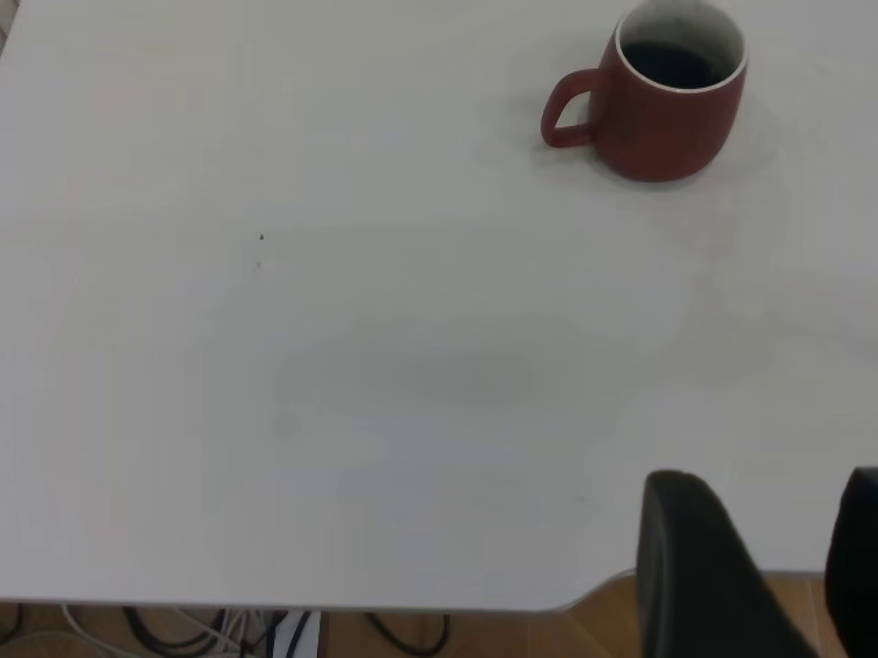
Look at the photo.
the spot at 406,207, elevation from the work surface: 0 mm
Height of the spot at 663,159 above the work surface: 26 mm
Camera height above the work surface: 462 mm
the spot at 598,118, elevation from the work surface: 32 mm
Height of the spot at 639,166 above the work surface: 16 mm
